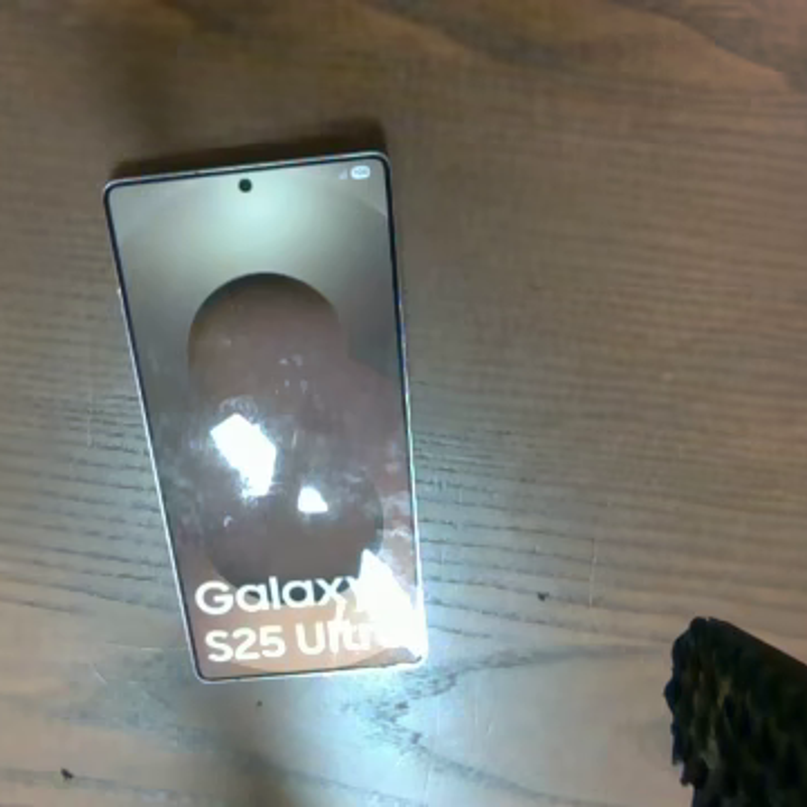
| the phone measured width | 0.076 metres |
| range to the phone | 0.198 metres |
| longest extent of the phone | 0.159 metres |
